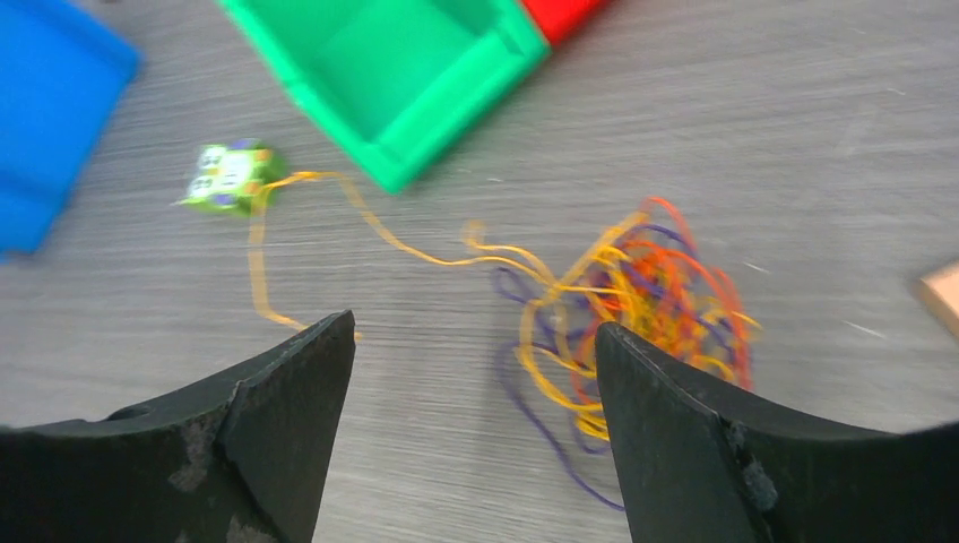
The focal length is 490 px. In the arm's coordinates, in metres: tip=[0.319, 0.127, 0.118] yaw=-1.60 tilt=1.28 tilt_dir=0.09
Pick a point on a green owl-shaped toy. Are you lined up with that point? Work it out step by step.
Green owl-shaped toy: pixel (241, 166)
Where the gripper would land, going straight down: (552, 381)
Gap right in the image ≈ -0.206 m
Gap up in the image ≈ 0.153 m
Image right, in the arm's axes = (cos(yaw), sin(yaw)) = (cos(-1.60), sin(-1.60)) = (-0.029, -1.000)
Image up, in the arm's axes = (-sin(yaw), cos(yaw)) = (1.000, -0.029)
Move = gap right * image right + gap up * image up = -0.206 * (-0.029, -1.000) + 0.153 * (1.000, -0.029) = (0.159, 0.202) m
Goal = tip + move = (0.319, 0.127) + (0.159, 0.202) = (0.478, 0.329) m
Length of the move = sqrt(0.159^2 + 0.202^2) = 0.257 m
Lined up (within 0.02 m)? 0.257 >= 0.02, so no
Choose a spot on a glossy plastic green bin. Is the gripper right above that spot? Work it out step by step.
Glossy plastic green bin: pixel (394, 68)
Where the gripper would land, going straight down: (552, 381)
Gap right in the image ≈ -0.098 m
Gap up in the image ≈ 0.218 m
Image right, in the arm's axes = (cos(yaw), sin(yaw)) = (cos(-1.60), sin(-1.60)) = (-0.029, -1.000)
Image up, in the arm's axes = (-sin(yaw), cos(yaw)) = (1.000, -0.029)
Move = gap right * image right + gap up * image up = -0.098 * (-0.029, -1.000) + 0.218 * (1.000, -0.029) = (0.221, 0.092) m
Goal = tip + move = (0.319, 0.127) + (0.221, 0.092) = (0.540, 0.219) m
Length of the move = sqrt(0.221^2 + 0.092^2) = 0.239 m
Lined up (within 0.02 m)? 0.239 >= 0.02, so no
